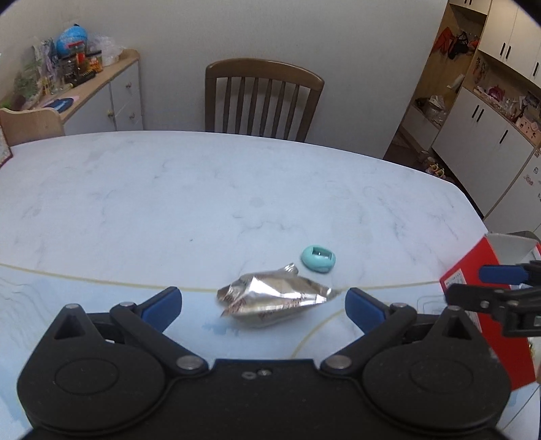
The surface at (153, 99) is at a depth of 0.929 meters.
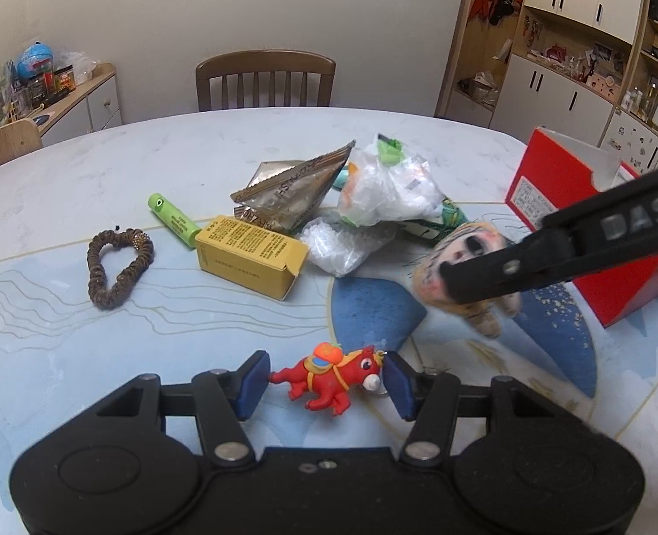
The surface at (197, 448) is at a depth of 0.141 meters.
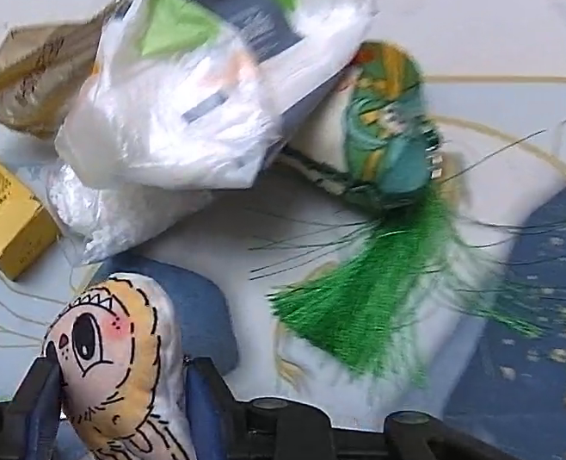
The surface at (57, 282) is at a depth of 0.250 meters.
